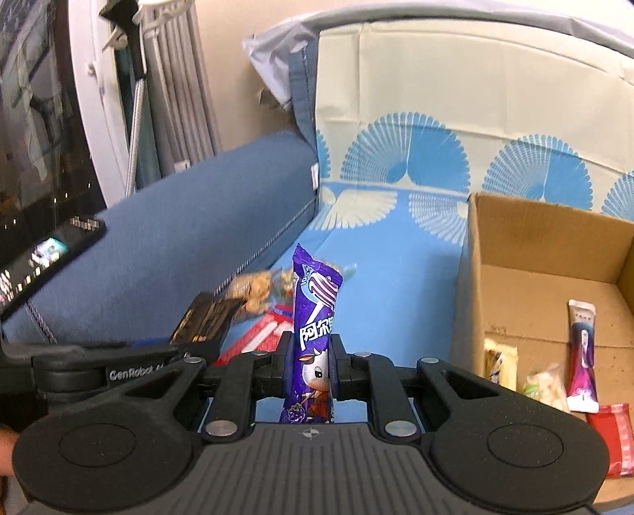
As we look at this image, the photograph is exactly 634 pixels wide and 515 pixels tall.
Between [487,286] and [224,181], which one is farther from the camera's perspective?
[224,181]

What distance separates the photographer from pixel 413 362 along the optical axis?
295 millimetres

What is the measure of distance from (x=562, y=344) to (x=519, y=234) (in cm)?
15.4

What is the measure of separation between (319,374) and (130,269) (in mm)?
236

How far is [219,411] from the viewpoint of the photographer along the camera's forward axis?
61 millimetres

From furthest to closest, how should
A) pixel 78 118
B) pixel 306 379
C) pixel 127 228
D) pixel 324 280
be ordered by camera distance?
pixel 78 118
pixel 127 228
pixel 324 280
pixel 306 379

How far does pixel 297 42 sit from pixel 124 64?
50.8cm

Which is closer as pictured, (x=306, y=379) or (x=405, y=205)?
(x=306, y=379)

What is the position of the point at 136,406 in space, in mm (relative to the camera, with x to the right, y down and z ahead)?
(-43, 35, 56)

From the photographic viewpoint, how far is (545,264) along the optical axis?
32.9 centimetres

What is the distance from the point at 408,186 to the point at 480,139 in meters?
0.19

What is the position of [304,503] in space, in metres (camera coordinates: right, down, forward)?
(-0.002, 0.038, 0.036)

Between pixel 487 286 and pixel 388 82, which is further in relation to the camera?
pixel 388 82

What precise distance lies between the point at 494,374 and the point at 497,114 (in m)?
0.52

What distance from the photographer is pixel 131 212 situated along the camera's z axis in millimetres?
310

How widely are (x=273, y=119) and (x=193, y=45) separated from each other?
0.41 metres

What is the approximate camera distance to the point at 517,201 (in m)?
0.31

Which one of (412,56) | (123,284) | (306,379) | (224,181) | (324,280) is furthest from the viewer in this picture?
(412,56)

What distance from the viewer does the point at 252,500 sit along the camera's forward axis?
36 millimetres

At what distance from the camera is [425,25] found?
0.47m

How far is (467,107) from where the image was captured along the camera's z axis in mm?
497

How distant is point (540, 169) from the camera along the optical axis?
18.57 inches

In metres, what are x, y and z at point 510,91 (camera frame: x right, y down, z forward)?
(0.383, -0.334, 0.447)
